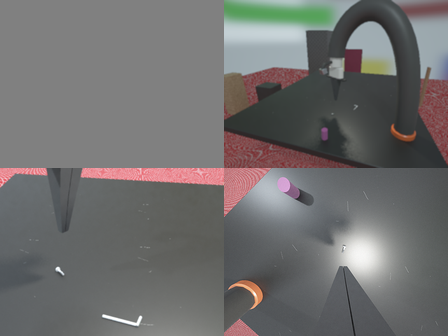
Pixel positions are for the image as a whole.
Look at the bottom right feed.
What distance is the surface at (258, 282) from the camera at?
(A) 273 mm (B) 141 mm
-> (A) 273 mm
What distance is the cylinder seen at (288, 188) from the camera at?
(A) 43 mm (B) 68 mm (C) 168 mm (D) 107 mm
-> (C) 168 mm
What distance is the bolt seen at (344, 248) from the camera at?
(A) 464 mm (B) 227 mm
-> (B) 227 mm
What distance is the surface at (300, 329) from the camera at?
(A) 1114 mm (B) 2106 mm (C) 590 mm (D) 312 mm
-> (D) 312 mm
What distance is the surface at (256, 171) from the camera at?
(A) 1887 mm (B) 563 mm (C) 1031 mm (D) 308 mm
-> (C) 1031 mm
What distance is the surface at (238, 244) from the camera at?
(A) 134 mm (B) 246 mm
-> (B) 246 mm
